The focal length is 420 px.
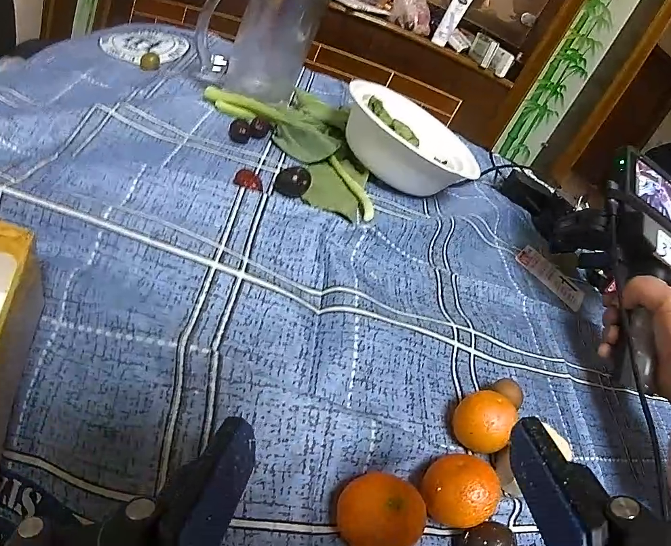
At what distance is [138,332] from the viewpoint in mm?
179

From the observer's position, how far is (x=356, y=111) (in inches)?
13.75

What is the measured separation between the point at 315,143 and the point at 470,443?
0.279 meters

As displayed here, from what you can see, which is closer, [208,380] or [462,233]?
[208,380]

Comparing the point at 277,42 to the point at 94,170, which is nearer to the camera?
the point at 94,170

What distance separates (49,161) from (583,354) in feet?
1.454

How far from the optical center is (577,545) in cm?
5.6

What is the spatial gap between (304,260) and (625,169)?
0.273 metres

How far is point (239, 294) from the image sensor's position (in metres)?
0.218

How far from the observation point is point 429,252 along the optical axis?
0.322 metres

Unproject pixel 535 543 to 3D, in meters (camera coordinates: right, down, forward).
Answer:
(0.101, 0.139, 0.163)

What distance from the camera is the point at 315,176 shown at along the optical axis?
1.117ft

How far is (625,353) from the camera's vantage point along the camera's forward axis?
252mm

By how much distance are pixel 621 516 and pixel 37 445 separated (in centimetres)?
18.8

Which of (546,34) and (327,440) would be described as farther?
(546,34)

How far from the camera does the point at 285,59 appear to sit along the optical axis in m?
0.378

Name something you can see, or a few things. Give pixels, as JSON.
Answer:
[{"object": "glass mug", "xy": [277, 37]}]

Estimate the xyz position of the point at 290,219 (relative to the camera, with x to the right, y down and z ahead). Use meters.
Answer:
(-0.029, -0.034, 0.266)
